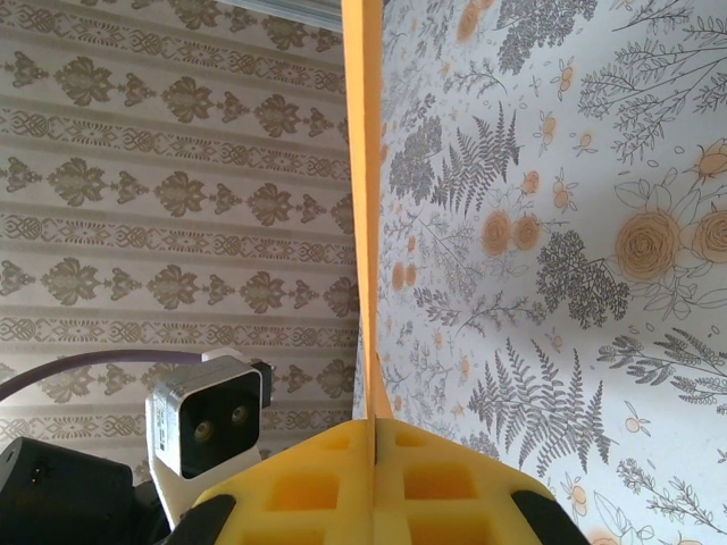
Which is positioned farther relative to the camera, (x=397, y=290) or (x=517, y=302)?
(x=397, y=290)

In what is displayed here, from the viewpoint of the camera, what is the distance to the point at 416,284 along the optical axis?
1.764 feet

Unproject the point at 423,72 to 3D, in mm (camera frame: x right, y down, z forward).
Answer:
(71, -254, 560)

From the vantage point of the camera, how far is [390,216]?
63.4 cm

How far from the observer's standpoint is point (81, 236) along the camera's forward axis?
63.0 centimetres

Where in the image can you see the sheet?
(367, 206)

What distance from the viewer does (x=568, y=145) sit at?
1.037ft

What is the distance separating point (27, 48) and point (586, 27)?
2.287 feet

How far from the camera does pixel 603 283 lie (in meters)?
0.28

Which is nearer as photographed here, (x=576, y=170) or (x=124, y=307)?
(x=576, y=170)

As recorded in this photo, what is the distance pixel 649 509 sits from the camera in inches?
9.52

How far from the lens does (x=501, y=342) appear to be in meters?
0.38

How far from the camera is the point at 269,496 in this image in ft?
0.21

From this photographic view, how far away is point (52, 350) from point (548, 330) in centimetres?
65.6

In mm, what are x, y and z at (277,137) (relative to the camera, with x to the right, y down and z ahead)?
(-144, -216, 714)

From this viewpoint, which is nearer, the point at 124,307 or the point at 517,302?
the point at 517,302

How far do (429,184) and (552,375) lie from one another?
0.28 m

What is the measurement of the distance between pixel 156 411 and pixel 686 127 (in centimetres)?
29.9
